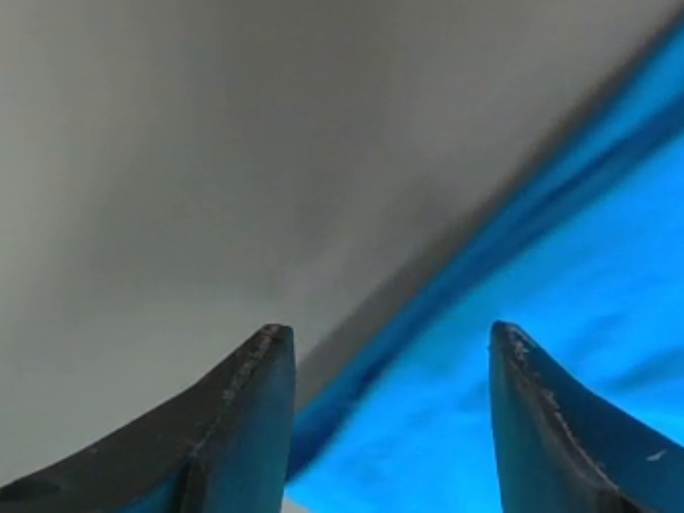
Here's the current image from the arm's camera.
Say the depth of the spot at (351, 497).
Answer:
From the viewpoint of this photo, the spot at (351, 497) is 180 millimetres away.
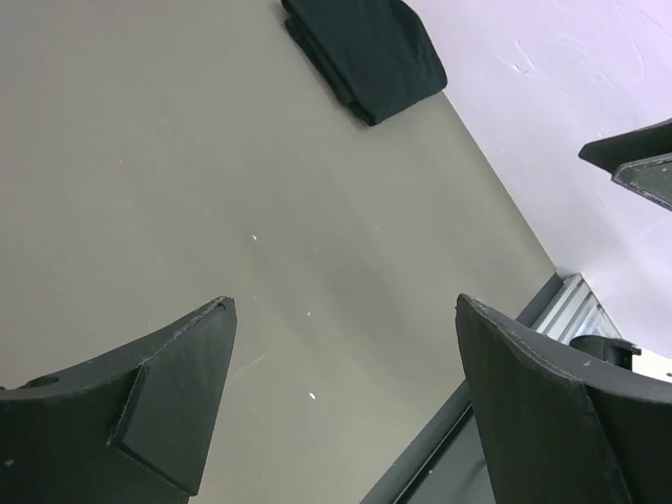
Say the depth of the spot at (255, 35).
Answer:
From the viewpoint of this photo, the spot at (255, 35) is 583 millimetres away.
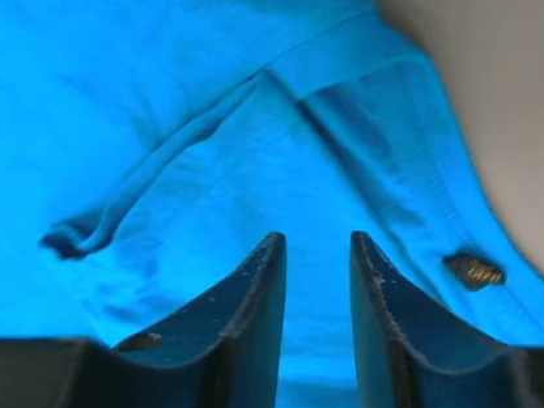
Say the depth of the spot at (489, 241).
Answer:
From the viewpoint of this photo, the spot at (489, 241) is 164 millimetres away.
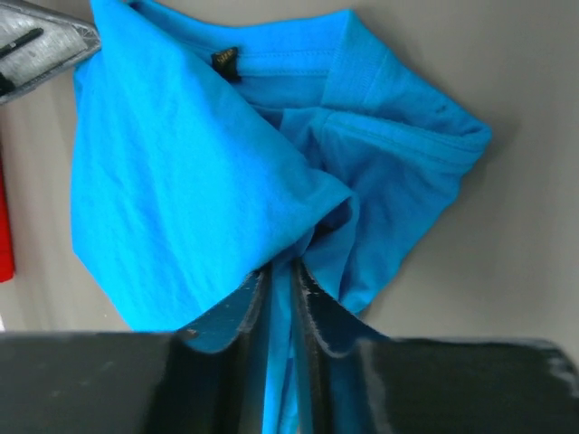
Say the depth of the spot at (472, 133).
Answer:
From the viewpoint of this photo, the spot at (472, 133) is 123 millimetres away.
